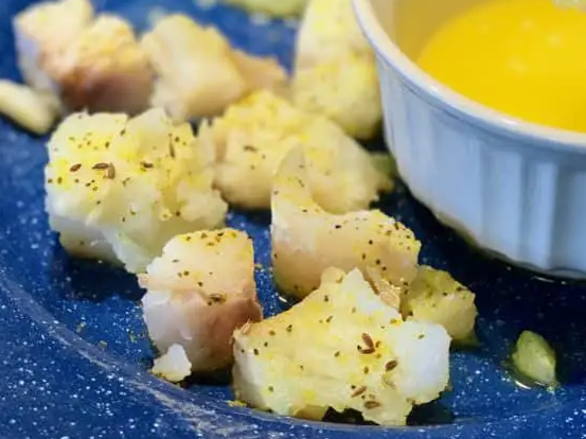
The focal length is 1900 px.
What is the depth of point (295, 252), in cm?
34.1
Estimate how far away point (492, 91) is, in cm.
36.7
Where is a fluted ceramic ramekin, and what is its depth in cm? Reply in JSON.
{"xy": [574, 168], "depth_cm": 33.1}
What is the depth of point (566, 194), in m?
0.34
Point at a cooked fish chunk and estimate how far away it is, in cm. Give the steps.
Position in the image: (340, 357)
Opposite edges: (236, 357), (448, 357)
Size in pixels = 448 - 236 = 212 px
Actual size ≈ 3.6 cm
Depth = focal length · actual size / size in pixels = 1900 · 3.6 / 212 = 32.3 cm
